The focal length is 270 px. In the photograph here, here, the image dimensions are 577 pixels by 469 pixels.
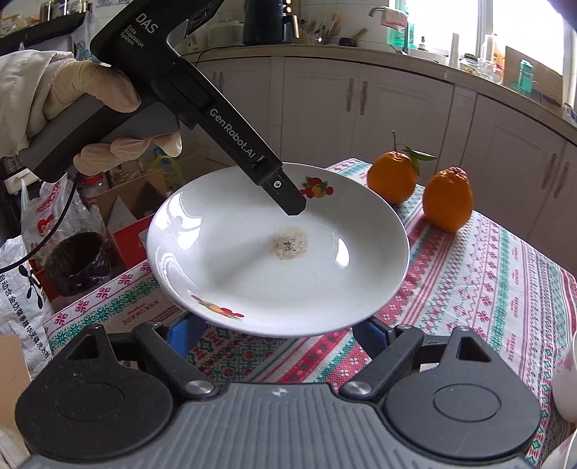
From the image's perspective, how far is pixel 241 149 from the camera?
133 millimetres

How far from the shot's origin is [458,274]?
10.85 inches

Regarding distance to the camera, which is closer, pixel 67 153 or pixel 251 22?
pixel 67 153

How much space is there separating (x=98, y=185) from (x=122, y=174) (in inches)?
5.69

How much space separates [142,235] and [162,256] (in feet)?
2.184

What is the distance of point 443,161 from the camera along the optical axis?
0.822 meters

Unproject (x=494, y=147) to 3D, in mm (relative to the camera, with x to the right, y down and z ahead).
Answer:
(745, -347, 657)

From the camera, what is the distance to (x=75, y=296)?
65.4 cm

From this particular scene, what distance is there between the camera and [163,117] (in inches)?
5.87

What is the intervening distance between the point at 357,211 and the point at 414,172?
22.8 centimetres

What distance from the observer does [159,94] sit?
0.121m

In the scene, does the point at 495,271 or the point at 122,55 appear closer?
the point at 122,55

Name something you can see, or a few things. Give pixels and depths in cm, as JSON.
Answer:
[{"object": "white fruit-print plate", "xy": [278, 248], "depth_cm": 18.4}, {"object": "patterned tablecloth", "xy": [487, 289], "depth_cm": 25.6}]

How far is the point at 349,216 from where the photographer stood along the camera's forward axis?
201 mm

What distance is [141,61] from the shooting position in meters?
0.107

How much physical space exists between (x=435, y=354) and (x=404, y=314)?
169 mm

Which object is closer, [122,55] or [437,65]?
[122,55]

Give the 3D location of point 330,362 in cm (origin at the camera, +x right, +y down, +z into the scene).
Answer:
(4.0, 8.9, 19.4)
